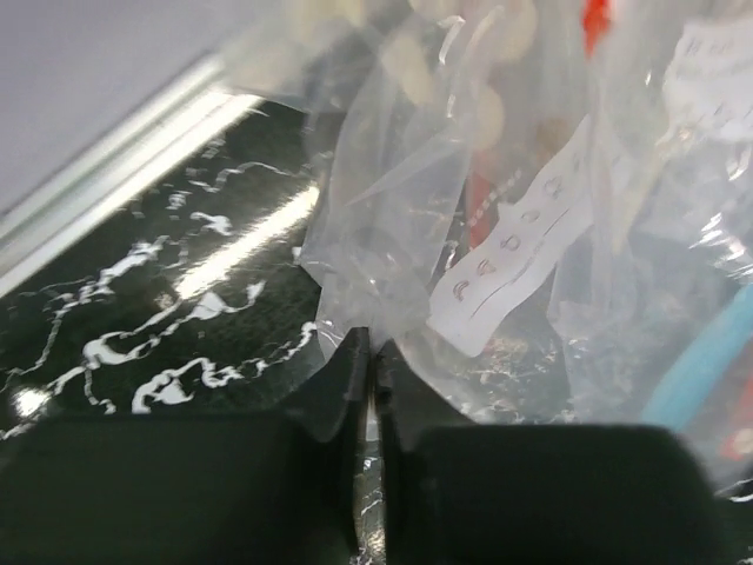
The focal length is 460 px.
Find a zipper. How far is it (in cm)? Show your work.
Pixel: (706, 365)
Edge pixels: (688, 345), (724, 372)
Size in pixels = sqrt((724 - 688)**2 + (372 - 345)**2) = 45 px
Physical size ~ 2.4 cm
Depth = focal length * physical size / size in pixels = 460 * 2.4 / 45 = 24.5 cm
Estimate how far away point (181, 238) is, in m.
0.254
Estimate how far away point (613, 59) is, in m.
0.218
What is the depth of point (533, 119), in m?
0.231
